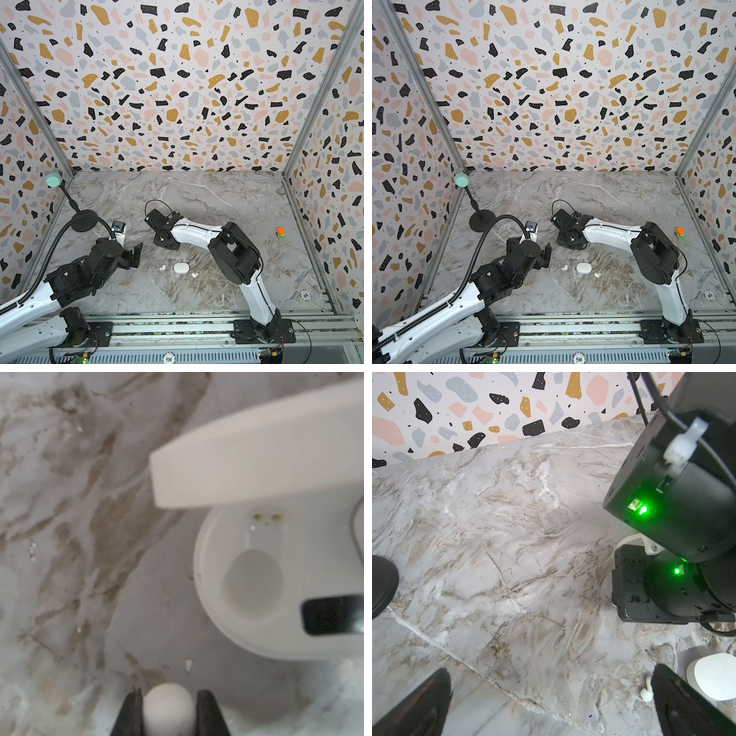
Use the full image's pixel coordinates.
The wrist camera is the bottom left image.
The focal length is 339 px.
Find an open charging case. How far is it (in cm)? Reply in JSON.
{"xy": [311, 554], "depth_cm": 7.0}
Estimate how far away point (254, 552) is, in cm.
7.4
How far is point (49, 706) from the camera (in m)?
0.117
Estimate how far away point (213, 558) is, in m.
0.077
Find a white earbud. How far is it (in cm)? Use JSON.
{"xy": [167, 728], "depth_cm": 8.7}
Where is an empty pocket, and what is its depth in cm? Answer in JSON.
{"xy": [253, 579], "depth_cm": 7.5}
